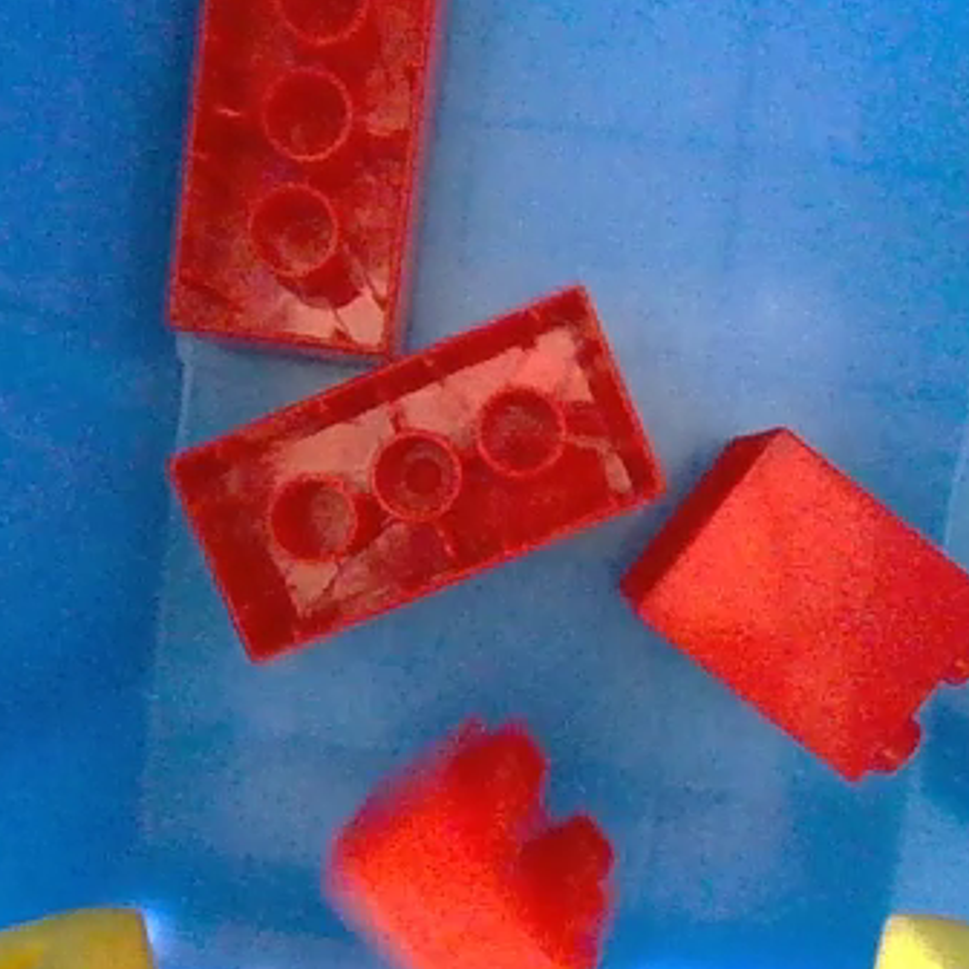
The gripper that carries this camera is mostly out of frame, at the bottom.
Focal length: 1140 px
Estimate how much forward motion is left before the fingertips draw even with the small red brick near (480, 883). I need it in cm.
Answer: 2.2 cm
